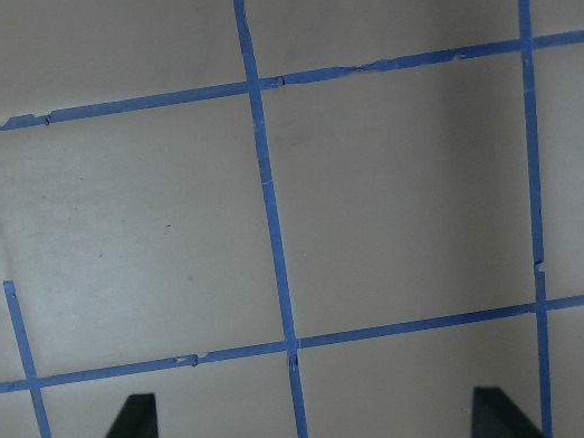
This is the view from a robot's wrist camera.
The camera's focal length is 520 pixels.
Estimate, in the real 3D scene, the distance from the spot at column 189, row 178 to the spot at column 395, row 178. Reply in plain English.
The actual distance between the spot at column 189, row 178 and the spot at column 395, row 178 is close to 18.6cm.
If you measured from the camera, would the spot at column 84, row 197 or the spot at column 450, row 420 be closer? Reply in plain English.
The spot at column 84, row 197 and the spot at column 450, row 420 differ in depth, and the closer of them is the spot at column 84, row 197.
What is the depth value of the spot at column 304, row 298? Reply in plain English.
The camera is separated from the spot at column 304, row 298 by 49.2cm.
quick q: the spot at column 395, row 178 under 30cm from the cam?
nope
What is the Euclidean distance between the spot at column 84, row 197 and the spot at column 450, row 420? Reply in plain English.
The distance separating the spot at column 84, row 197 and the spot at column 450, row 420 is roughly 41.7cm.
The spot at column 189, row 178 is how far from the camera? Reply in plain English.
Along the camera's viewing axis, the spot at column 189, row 178 is 46.1cm out.
